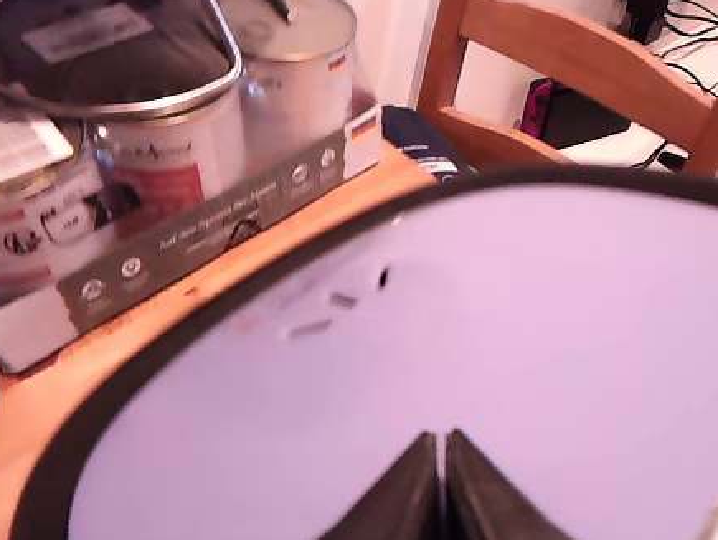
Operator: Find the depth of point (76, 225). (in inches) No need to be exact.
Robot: about 17 in
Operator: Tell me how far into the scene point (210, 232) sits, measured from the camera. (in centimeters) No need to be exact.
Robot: about 51 cm
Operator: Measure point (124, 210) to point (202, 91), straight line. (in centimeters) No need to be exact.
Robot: about 9 cm
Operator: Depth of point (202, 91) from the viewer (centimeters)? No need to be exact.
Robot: about 46 cm
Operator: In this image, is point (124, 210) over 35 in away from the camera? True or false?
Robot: false
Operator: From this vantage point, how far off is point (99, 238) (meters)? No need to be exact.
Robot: about 0.46 m
